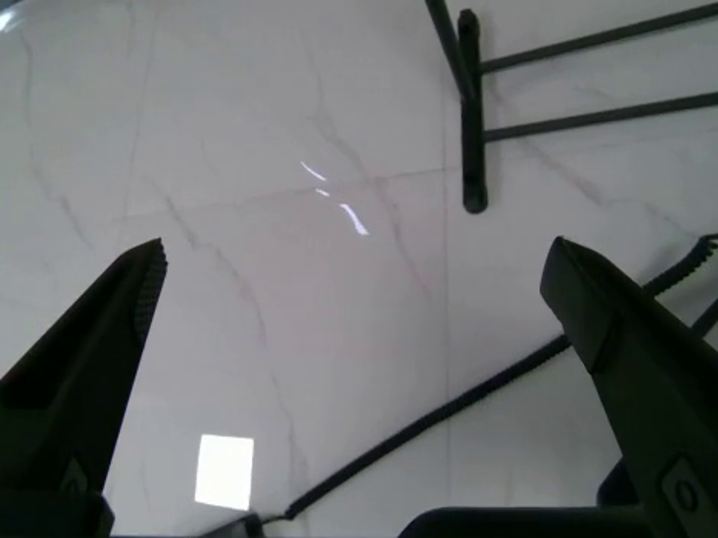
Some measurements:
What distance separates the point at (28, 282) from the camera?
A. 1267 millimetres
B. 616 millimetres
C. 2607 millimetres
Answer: A.
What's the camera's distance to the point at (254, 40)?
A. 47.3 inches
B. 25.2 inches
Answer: A.
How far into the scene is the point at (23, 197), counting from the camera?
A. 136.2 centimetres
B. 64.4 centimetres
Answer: A.
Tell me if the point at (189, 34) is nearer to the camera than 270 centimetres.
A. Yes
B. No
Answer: A.
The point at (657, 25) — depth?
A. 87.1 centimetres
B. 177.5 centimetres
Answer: A.
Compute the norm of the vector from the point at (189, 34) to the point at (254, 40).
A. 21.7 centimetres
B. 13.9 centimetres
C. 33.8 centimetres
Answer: A.
